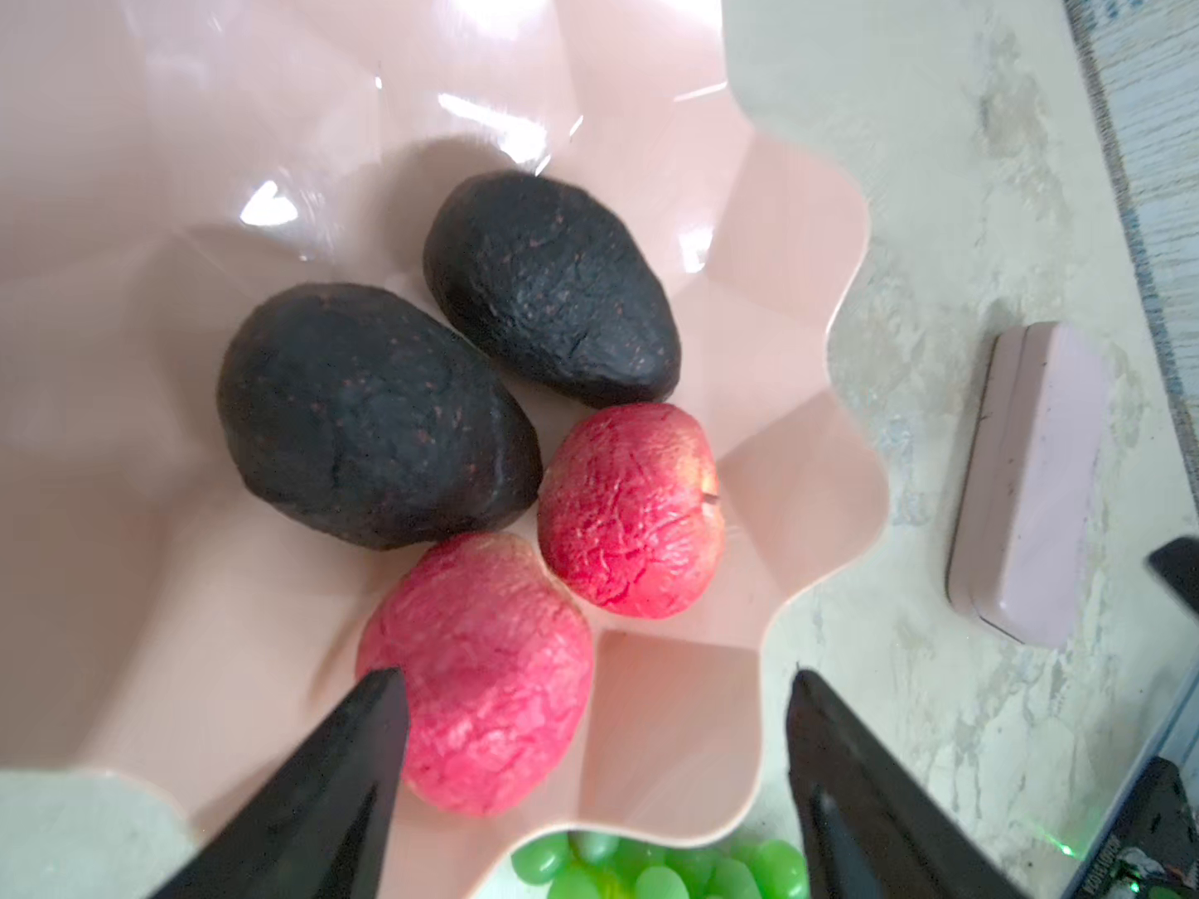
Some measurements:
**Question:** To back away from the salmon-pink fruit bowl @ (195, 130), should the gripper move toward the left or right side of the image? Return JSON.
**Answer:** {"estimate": "right"}

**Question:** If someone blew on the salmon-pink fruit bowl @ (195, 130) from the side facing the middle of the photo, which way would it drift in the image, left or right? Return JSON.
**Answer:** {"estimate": "left"}

